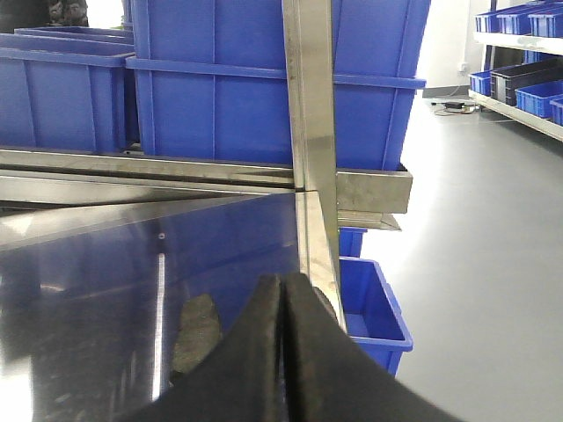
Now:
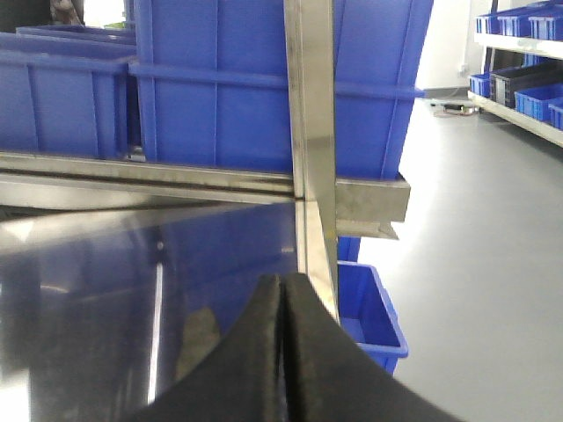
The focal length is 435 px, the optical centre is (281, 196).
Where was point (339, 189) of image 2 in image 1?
[340, 180]
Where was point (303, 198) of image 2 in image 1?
[303, 189]
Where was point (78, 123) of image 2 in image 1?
[76, 118]
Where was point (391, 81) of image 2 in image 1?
[391, 71]
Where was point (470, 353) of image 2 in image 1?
[475, 349]
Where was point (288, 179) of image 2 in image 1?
[288, 171]
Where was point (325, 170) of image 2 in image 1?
[325, 163]
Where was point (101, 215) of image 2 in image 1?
[100, 209]
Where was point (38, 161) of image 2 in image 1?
[36, 156]
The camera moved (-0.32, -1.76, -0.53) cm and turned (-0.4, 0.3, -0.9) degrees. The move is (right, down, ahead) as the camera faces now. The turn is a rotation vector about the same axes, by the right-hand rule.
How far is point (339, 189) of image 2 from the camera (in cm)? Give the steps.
Same point in image 1: (340, 180)
Lens distortion: small
Without the rotation = (340, 180) rotated by (0.4, -0.3, 0.9) degrees = (338, 178)
Parallax in y = 178 − 189 = -11 px
Pixels from centre = 178 − 196 = -18 px
Depth = (focal length × move down − pixels from centre × move ahead) / parallax = (435 × (-1.76) − (-18) × (-0.53)) / (-11) = (-765.6 − 9.54) / (-11) = -775.14 / (-11) = 70.5 cm
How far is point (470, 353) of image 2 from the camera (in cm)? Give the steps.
Same point in image 1: (475, 349)
Lens distortion: small
Without the rotation = (475, 349) rotated by (0.4, -0.3, 0.9) degrees = (469, 348)
Parallax in y = 348 − 353 = -5 px, too small to triangulate
Depth ≈ 145.4 cm
